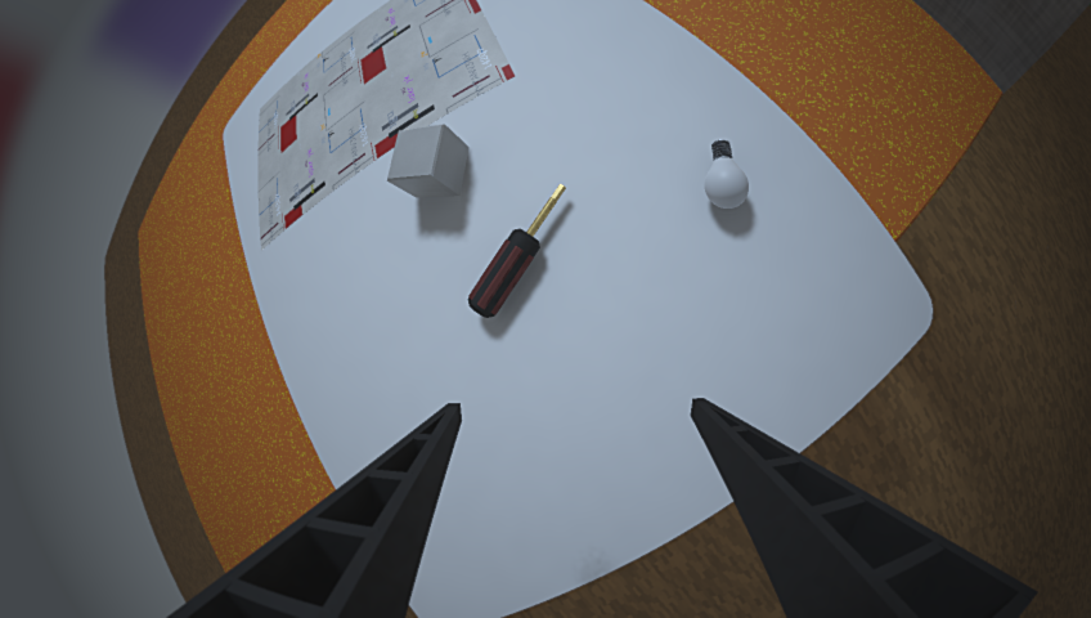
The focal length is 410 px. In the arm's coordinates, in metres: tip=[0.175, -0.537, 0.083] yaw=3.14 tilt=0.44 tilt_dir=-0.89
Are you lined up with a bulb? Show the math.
Bulb: at (726, 178)
Spot straight below the gripper: (618, 383)
Gap right in the picture: about 0.066 m
Gap up in the picture: about 0.108 m
Picture right, in the arm's axes = (cos(yaw), sin(yaw)) = (cos(3.14), sin(3.14)) = (-1.000, 0.002)
Picture up, in the arm's axes = (-sin(yaw), cos(yaw)) = (-0.002, -1.000)
Move = gap right * picture right + gap up * picture up = 0.066 * (-1.000, 0.002) + 0.108 * (-0.002, -1.000) = (-0.066, -0.108) m
Goal = tip + move = (0.175, -0.537) + (-0.066, -0.108) = (0.109, -0.645) m
Distance to move = sqrt((-0.066)^2 + (-0.108)^2) = 0.127 m
Lined up (within 0.02 m)? 0.127 >= 0.02, so no
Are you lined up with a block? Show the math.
Block: at (429, 161)
Spot straight below the gripper: (618, 383)
Gap right in the picture: about -0.107 m
Gap up in the picture: about 0.137 m
Picture right, in the arm's axes = (cos(yaw), sin(yaw)) = (cos(3.14), sin(3.14)) = (-1.000, 0.002)
Picture up, in the arm's axes = (-sin(yaw), cos(yaw)) = (-0.002, -1.000)
Move = gap right * picture right + gap up * picture up = -0.107 * (-1.000, 0.002) + 0.137 * (-0.002, -1.000) = (0.107, -0.137) m
Goal = tip + move = (0.175, -0.537) + (0.107, -0.137) = (0.282, -0.674) m
Distance to move = sqrt(0.107^2 + (-0.137)^2) = 0.174 m
Lined up (within 0.02 m)? 0.174 >= 0.02, so no
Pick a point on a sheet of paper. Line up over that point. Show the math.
Sheet of paper: at (369, 99)
Spot straight below the gripper: (618, 383)
Gap right in the picture: about -0.208 m
Gap up in the picture: about 0.242 m
Picture right, in the arm's axes = (cos(yaw), sin(yaw)) = (cos(3.14), sin(3.14)) = (-1.000, 0.002)
Picture up, in the arm's axes = (-sin(yaw), cos(yaw)) = (-0.002, -1.000)
Move = gap right * picture right + gap up * picture up = -0.208 * (-1.000, 0.002) + 0.242 * (-0.002, -1.000) = (0.208, -0.242) m
Goal = tip + move = (0.175, -0.537) + (0.208, -0.242) = (0.383, -0.779) m
Distance to move = sqrt(0.208^2 + (-0.242)^2) = 0.319 m
Lined up before moving (within 0.02 m)? 0.319 >= 0.02, so no
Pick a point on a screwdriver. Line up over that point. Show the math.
Screwdriver: at (508, 264)
Spot straight below the gripper: (618, 383)
Gap right in the picture: about -0.059 m
Gap up in the picture: about 0.069 m
Picture right, in the arm's axes = (cos(yaw), sin(yaw)) = (cos(3.14), sin(3.14)) = (-1.000, 0.002)
Picture up, in the arm's axes = (-sin(yaw), cos(yaw)) = (-0.002, -1.000)
Move = gap right * picture right + gap up * picture up = -0.059 * (-1.000, 0.002) + 0.069 * (-0.002, -1.000) = (0.059, -0.069) m
Goal = tip + move = (0.175, -0.537) + (0.059, -0.069) = (0.234, -0.606) m
Distance to move = sqrt(0.059^2 + (-0.069)^2) = 0.091 m
Lined up before moving (within 0.02 m)? 0.091 >= 0.02, so no
